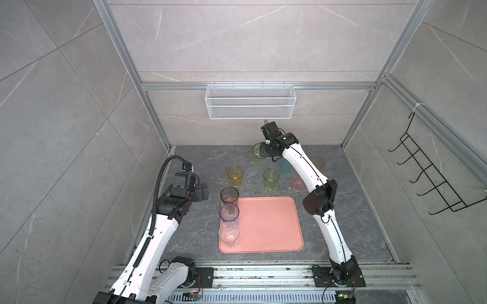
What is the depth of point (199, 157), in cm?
117.3
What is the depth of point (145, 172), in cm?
101.7
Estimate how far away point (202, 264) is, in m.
0.802
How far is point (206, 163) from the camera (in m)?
1.142
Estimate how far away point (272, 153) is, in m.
0.825
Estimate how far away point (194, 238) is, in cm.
85.5
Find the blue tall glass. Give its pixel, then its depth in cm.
(228, 213), 86.0 cm
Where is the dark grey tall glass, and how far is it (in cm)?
(228, 193), 85.1 cm
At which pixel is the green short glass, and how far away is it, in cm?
(271, 178), 104.7 cm
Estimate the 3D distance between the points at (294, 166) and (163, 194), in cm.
44.8
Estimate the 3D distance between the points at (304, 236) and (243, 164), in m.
0.521
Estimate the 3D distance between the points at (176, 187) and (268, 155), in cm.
45.3
